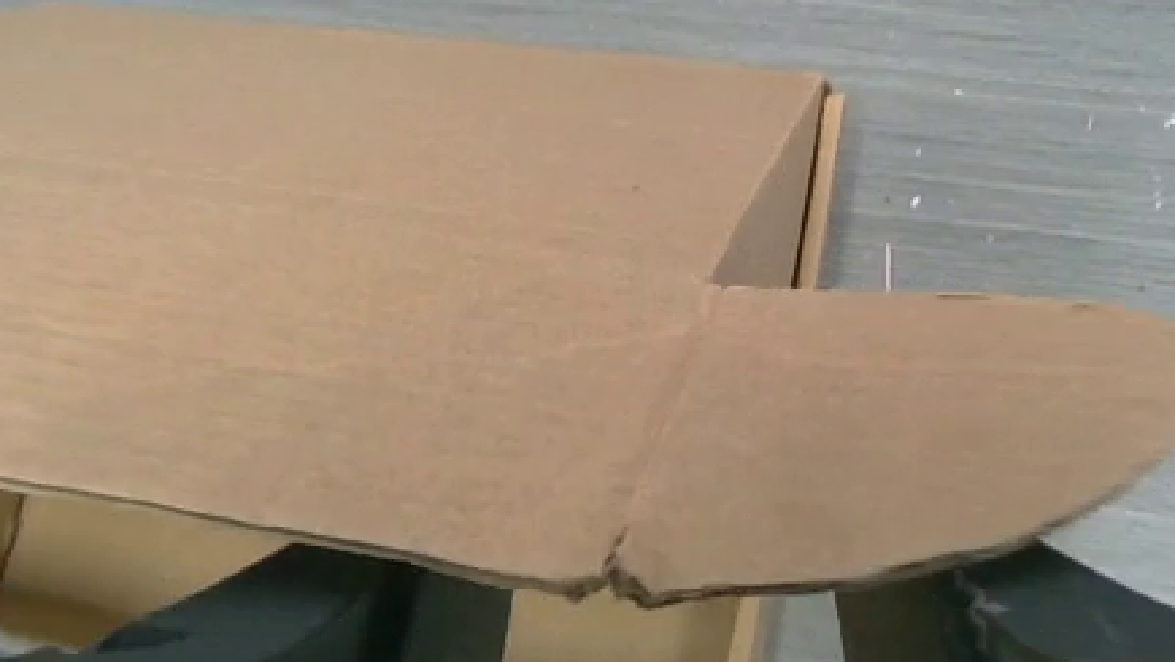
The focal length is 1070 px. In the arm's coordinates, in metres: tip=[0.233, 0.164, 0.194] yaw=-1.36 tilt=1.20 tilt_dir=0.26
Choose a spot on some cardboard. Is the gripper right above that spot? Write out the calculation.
Cardboard: pixel (546, 406)
Where the gripper would land: (758, 547)
Offset right in the image ≈ -0.006 m
Offset up in the image ≈ -0.007 m (measured in the arm's xy plane; from this camera angle, the point appears above the landing spot)
Image right, in the arm's axes = (cos(yaw), sin(yaw)) = (cos(-1.36), sin(-1.36)) = (0.209, -0.978)
Image up, in the arm's axes = (-sin(yaw), cos(yaw)) = (0.978, 0.209)
Move = offset right × image right + offset up × image up = -0.006 × (0.209, -0.978) + (-0.007) × (0.978, 0.209) = (-0.008, 0.004) m
New position = tip + move = (0.233, 0.164) + (-0.008, 0.004) = (0.225, 0.168) m
Distance to move = √((-0.008)² + 0.004²) = 0.009 m
Lined up (within 0.02 m)? 0.009 < 0.02, so yes
